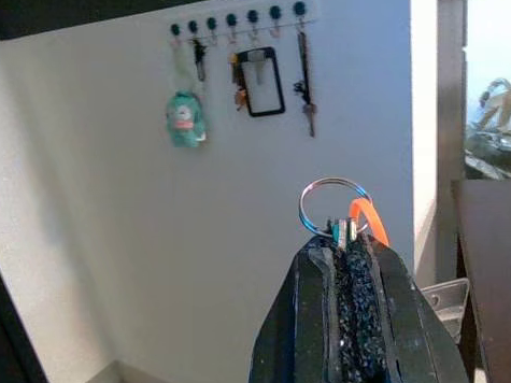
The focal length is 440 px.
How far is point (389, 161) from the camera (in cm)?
62.2
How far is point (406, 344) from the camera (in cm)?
7.1
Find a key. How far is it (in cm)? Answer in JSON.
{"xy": [309, 108], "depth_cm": 67.2}
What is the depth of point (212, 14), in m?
0.711
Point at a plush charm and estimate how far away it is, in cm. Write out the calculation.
Position in the image: (184, 121)
Edge pixels: (183, 92), (187, 145)
Span in pixels = √((187 − 183)² + (145 − 92)²) = 53 px
Actual span ≈ 9.4 cm
Depth = focal length × actual span / span in pixels = 440 × 9.4 / 53 = 78.0 cm
